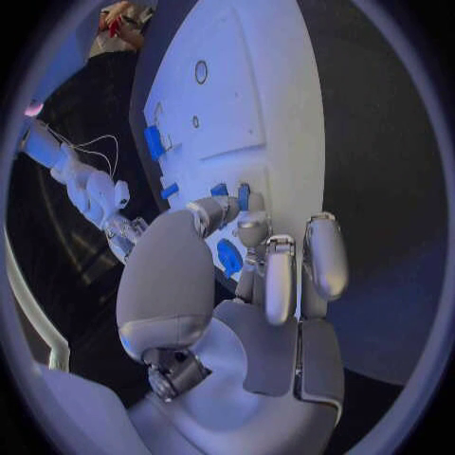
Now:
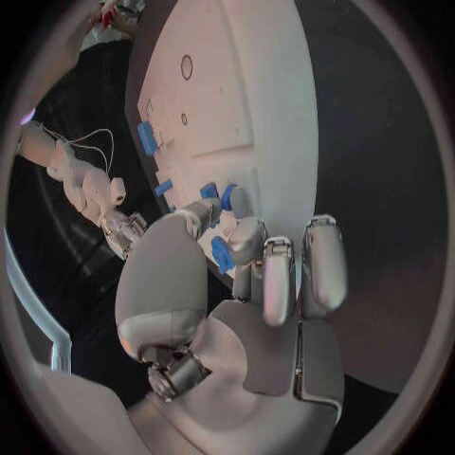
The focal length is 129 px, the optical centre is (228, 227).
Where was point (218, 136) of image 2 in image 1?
[231, 137]
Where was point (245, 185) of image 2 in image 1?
[258, 185]
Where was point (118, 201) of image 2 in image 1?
[122, 204]
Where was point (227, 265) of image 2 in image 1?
[233, 268]
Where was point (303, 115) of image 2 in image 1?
[312, 118]
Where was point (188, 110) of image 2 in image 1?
[200, 113]
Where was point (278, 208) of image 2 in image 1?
[288, 206]
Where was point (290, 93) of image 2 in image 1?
[300, 98]
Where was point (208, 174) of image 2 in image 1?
[218, 176]
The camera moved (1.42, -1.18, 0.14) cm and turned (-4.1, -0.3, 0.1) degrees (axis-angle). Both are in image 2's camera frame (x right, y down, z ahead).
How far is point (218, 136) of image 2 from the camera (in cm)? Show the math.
Match in image 1: (231, 137)
Lens distortion: too large to triangulate
Depth ≈ 12.3 cm
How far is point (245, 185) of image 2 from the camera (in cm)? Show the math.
Match in image 1: (258, 185)
Lens distortion: too large to triangulate
Depth ≈ 13.6 cm
